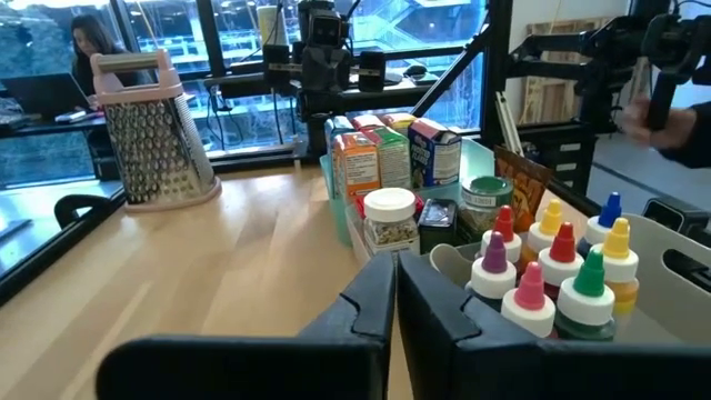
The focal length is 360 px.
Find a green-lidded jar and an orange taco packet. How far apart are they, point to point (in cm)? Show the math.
Green-lidded jar: at (487, 192), depth: about 31.5 cm
Orange taco packet: at (529, 176), depth: about 32.7 cm
Difference across the image: about 4.6 cm
Depth difference = 32.7 - 31.5 = 1.2 cm
Distance = sqrt(difference across the image^2 + depth difference^2) = sqrt(4.6^2 + 1.2^2) = 4.8 cm
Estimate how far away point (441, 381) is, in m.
0.064
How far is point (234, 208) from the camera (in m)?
0.590
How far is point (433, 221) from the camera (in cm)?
33.0
